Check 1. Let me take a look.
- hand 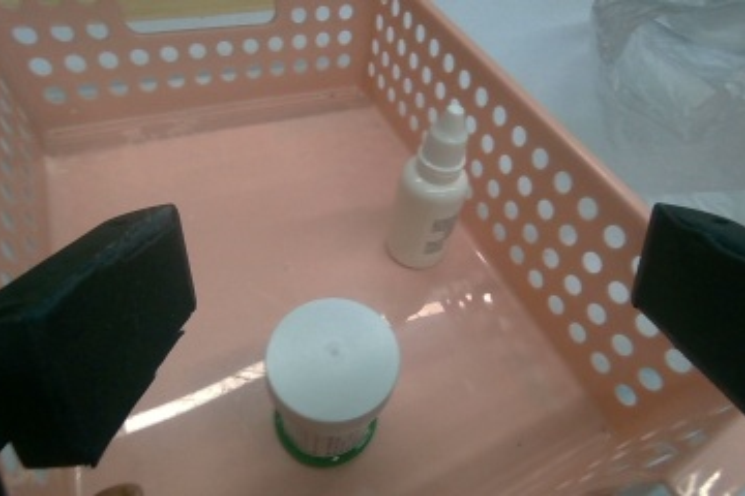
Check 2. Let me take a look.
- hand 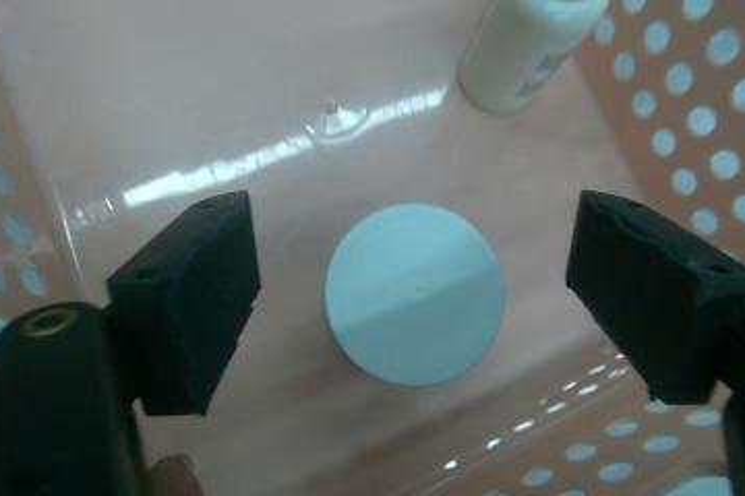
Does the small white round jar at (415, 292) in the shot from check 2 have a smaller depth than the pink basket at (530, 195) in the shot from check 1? yes
